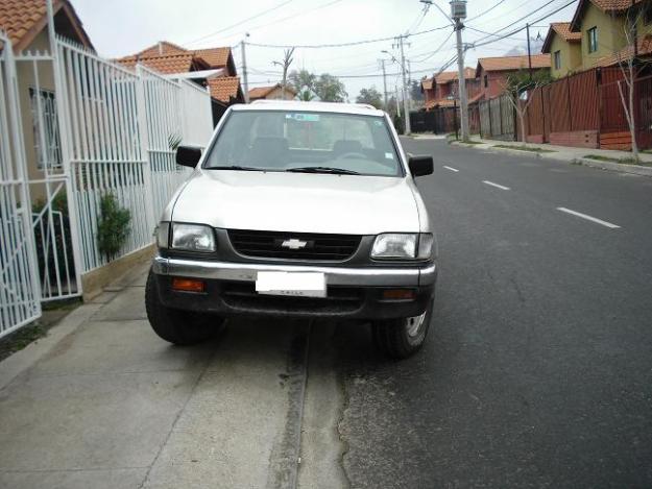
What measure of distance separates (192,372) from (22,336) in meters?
1.69

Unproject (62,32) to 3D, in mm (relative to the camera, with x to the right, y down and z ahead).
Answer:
(-5090, -4084, 12766)

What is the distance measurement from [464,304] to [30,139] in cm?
631

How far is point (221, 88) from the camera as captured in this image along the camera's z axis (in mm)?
30016

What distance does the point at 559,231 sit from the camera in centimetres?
859

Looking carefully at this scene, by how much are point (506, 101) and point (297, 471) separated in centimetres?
3679

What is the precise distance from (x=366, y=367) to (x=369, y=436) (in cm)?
97

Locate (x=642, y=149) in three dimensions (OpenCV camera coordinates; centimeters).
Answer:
(1019, -306, 2134)

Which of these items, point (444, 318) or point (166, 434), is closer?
point (166, 434)

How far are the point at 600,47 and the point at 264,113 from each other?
32.7 metres

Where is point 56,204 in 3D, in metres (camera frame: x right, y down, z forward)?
(-2.41, -0.35, 5.92)

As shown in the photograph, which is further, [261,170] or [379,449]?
[261,170]

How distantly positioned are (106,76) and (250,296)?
401 cm

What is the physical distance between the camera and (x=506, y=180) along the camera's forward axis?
1537cm

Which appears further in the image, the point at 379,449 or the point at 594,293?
the point at 594,293

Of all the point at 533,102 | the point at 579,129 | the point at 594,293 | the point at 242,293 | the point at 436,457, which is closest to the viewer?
the point at 436,457

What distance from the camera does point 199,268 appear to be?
3820 millimetres

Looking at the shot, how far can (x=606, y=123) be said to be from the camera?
2383cm

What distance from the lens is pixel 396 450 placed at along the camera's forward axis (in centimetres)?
324

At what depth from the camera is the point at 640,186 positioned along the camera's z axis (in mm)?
13250

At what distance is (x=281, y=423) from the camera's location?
11.5ft

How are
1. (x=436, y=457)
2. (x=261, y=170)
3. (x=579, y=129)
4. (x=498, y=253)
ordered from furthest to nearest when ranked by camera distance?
1. (x=579, y=129)
2. (x=498, y=253)
3. (x=261, y=170)
4. (x=436, y=457)

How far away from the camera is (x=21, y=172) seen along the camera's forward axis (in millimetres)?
4977
